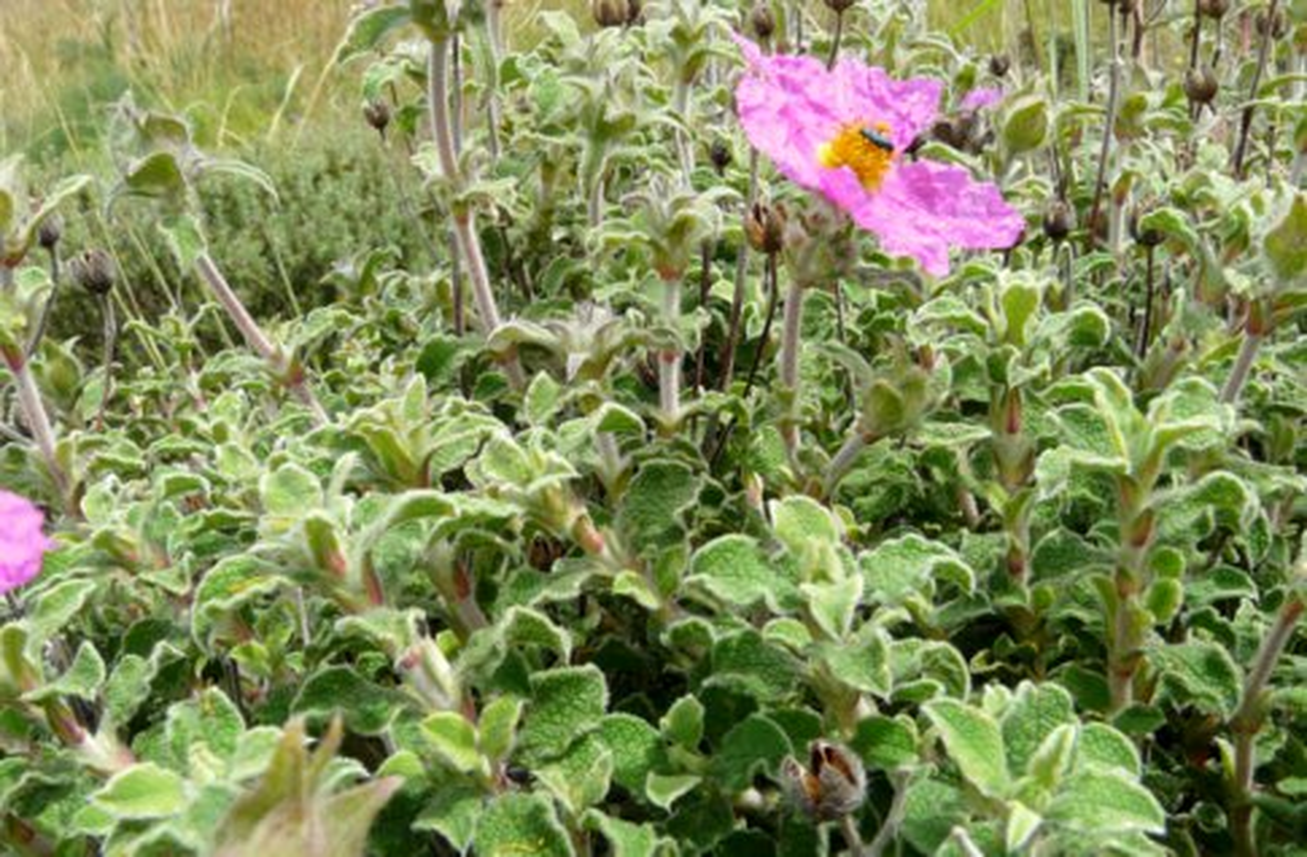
[request] The flower center is how far from the camera?
[reply] 14 in
[request] In the actual world, the seed capsule seen at (825, 782) is how far from the flower center seen at (861, 152)?
[reply] 4 in
[request] More than 7 in between the camera and the hairy stem seen at (464, 216)?
[reply] Yes
[request] Does the green leaf seen at (351, 699) appear closer to the camera than the point at (6, 316) in this picture?
[reply] Yes
[request] Is the camera closer to the pink flower seen at (869, 154) than to the seed capsule seen at (825, 782)?
[reply] No
[request] Which is closer to the camera if you compare the point at (1297, 243) and the point at (1011, 136)?
[reply] The point at (1297, 243)
[request] Estimate how far from the lens the point at (17, 524) is.
[reply] 12 in
